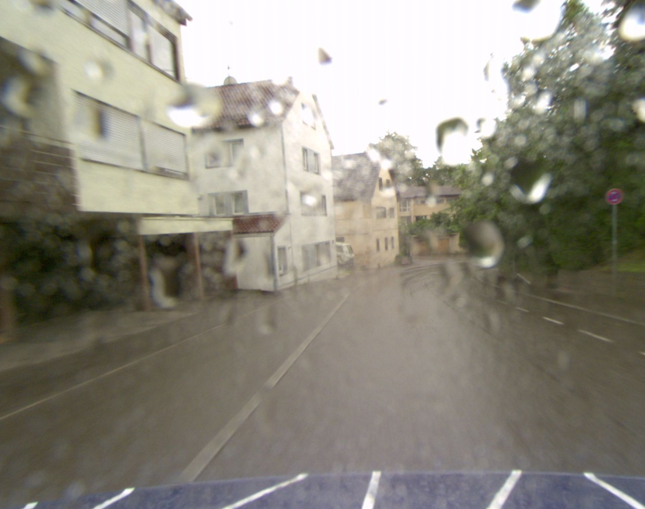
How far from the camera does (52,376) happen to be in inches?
276

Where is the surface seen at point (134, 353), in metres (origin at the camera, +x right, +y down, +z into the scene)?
(-3.43, 1.87, 8.28)

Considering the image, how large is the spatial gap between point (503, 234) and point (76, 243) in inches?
699

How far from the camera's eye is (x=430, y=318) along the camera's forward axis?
1037cm

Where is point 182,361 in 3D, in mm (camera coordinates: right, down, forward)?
(-2266, 1807, 7267)

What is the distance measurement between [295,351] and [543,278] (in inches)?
537

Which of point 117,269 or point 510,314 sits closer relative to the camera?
point 510,314

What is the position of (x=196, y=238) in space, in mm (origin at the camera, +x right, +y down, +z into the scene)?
(-4535, -584, 16261)

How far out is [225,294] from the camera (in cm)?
1910

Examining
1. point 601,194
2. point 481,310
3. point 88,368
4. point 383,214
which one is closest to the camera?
point 88,368

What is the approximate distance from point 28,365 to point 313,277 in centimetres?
1660

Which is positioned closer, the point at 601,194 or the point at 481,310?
the point at 481,310

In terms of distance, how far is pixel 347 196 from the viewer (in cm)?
3879

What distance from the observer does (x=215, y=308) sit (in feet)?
49.5

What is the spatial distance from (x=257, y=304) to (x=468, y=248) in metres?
52.0

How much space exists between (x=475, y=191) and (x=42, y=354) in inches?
774

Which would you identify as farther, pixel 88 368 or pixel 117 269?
pixel 117 269

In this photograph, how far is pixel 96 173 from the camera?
8921mm

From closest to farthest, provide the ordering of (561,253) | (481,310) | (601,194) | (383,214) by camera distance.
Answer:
1. (481,310)
2. (601,194)
3. (561,253)
4. (383,214)

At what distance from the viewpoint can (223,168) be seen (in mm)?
22057

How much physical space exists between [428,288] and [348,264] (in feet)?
52.0

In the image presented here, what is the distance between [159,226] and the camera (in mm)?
14066

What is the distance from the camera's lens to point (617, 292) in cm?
1081
